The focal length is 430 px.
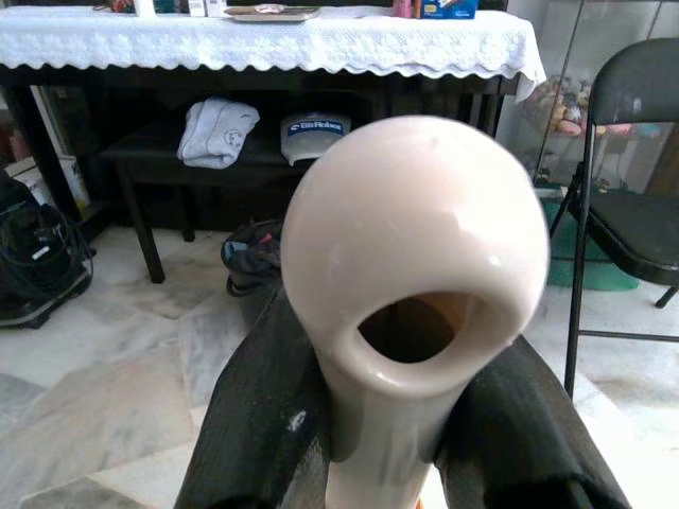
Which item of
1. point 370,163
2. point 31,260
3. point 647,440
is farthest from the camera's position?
point 31,260

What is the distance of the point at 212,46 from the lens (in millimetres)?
1008

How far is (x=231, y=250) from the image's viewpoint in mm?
1030

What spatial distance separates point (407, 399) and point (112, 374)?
1162 millimetres

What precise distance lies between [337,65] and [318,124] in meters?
0.151

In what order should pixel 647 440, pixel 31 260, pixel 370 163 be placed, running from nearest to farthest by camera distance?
pixel 370 163 → pixel 647 440 → pixel 31 260

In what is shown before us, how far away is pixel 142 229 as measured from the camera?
49.12 inches

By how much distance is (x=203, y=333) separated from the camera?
1.162 m

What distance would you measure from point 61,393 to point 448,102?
121.7cm

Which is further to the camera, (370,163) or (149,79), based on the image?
(149,79)

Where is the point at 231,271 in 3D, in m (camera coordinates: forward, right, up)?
(0.987, -0.252, -0.038)

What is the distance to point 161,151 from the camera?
1101mm

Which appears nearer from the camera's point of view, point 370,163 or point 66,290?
point 370,163

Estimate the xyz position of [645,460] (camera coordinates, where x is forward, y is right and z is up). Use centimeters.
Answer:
(87.1, 61.0, -41.3)

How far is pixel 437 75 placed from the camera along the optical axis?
999 mm

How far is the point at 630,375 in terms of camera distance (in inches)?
41.56

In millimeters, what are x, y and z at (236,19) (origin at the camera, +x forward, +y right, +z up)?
(994, -246, 545)

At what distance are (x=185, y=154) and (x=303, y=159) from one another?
0.288m

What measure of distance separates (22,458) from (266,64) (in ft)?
3.249

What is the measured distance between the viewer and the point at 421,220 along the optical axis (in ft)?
0.184

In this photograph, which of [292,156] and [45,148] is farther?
[45,148]

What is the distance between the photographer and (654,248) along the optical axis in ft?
2.673

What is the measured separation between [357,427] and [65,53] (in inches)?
49.74
